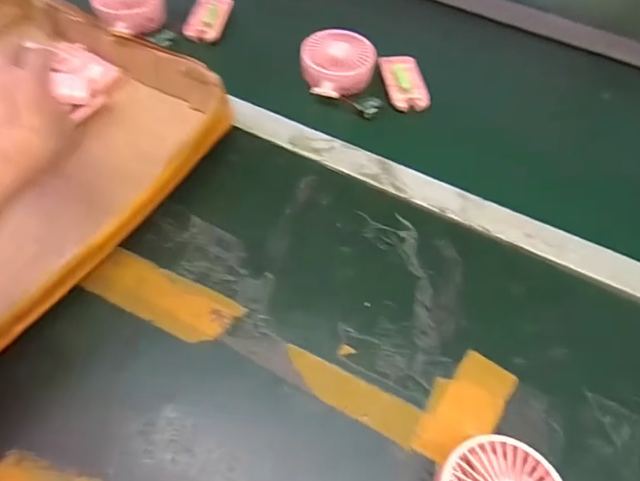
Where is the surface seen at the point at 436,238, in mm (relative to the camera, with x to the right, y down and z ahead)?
(117, -2, 462)

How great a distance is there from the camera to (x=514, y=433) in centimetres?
37.0

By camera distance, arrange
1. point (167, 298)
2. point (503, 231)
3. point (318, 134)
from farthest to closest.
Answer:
1. point (318, 134)
2. point (503, 231)
3. point (167, 298)

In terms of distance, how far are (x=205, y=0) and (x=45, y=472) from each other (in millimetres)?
591

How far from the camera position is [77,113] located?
0.485 meters

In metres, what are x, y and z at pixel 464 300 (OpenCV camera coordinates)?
(0.134, 0.056, 0.428)

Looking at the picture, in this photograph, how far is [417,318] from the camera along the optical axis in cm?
41.7

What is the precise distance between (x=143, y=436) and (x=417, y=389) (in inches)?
8.61

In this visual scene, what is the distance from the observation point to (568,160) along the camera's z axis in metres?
0.821

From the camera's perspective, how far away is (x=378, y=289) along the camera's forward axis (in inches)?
16.86

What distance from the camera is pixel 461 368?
1.291ft

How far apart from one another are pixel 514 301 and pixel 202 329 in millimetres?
286

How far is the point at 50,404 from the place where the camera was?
0.354 meters

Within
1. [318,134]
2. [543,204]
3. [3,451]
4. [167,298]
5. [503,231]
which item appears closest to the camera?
[3,451]

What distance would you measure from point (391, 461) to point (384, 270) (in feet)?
0.543

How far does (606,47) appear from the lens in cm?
67.0

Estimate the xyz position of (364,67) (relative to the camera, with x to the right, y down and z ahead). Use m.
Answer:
(0.054, -0.209, 0.558)

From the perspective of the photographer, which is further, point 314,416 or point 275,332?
point 275,332

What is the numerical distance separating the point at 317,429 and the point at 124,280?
0.212 m

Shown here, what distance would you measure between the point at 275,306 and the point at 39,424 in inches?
7.84

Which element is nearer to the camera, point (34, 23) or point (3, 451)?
point (3, 451)

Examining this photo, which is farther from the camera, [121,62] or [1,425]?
[121,62]

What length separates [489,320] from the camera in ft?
1.376
